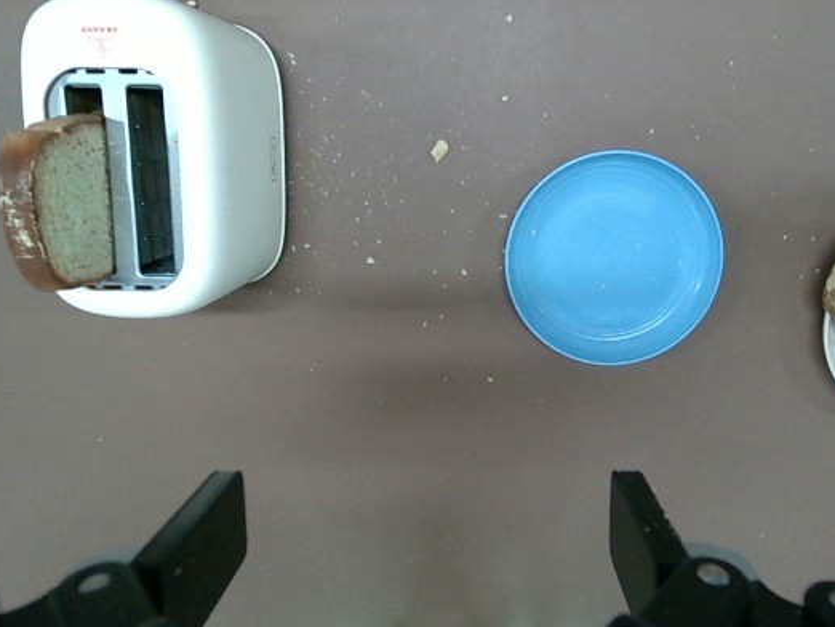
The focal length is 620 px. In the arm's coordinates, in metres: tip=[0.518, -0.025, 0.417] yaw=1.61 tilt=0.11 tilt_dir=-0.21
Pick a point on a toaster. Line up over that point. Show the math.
Toaster: at (184, 83)
Going straight down, the gripper lands at: (470, 228)
Error right in the picture: about -0.182 m
Error up in the picture: about 0.124 m
Picture right, in the arm's axes = (cos(yaw), sin(yaw)) = (cos(1.61), sin(1.61)) = (-0.039, 0.999)
Picture up, in the arm's axes = (-sin(yaw), cos(yaw)) = (-0.999, -0.039)
Move = error right * picture right + error up * picture up = -0.182 * (-0.039, 0.999) + 0.124 * (-0.999, -0.039) = (-0.117, -0.187) m
Goal = tip + move = (0.518, -0.025) + (-0.117, -0.187) = (0.401, -0.212) m
Distance to move = sqrt((-0.117)^2 + (-0.187)^2) = 0.221 m
Lined up to begin with (within 0.02 m)? 0.221 >= 0.02, so no
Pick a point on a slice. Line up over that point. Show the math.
Slice: at (53, 163)
Going straight down, the gripper lands at: (470, 228)
Error right in the picture: about -0.238 m
Error up in the picture: about 0.075 m
Picture right, in the arm's axes = (cos(yaw), sin(yaw)) = (cos(1.61), sin(1.61)) = (-0.039, 0.999)
Picture up, in the arm's axes = (-sin(yaw), cos(yaw)) = (-0.999, -0.039)
Move = error right * picture right + error up * picture up = -0.238 * (-0.039, 0.999) + 0.075 * (-0.999, -0.039) = (-0.066, -0.241) m
Goal = tip + move = (0.518, -0.025) + (-0.066, -0.241) = (0.452, -0.266) m
Distance to move = sqrt((-0.066)^2 + (-0.241)^2) = 0.250 m
Lined up to begin with (within 0.02 m)? 0.250 >= 0.02, so no
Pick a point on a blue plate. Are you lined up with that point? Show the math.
Blue plate: at (615, 242)
Going straight down, the gripper lands at: (470, 228)
Error right in the picture: about 0.135 m
Error up in the picture: about -0.014 m
Picture right, in the arm's axes = (cos(yaw), sin(yaw)) = (cos(1.61), sin(1.61)) = (-0.039, 0.999)
Picture up, in the arm's axes = (-sin(yaw), cos(yaw)) = (-0.999, -0.039)
Move = error right * picture right + error up * picture up = 0.135 * (-0.039, 0.999) + (-0.014) * (-0.999, -0.039) = (0.009, 0.135) m
Goal = tip + move = (0.518, -0.025) + (0.009, 0.135) = (0.527, 0.110) m
Distance to move = sqrt(0.009^2 + 0.135^2) = 0.135 m
Lined up (within 0.02 m)? 0.135 >= 0.02, so no
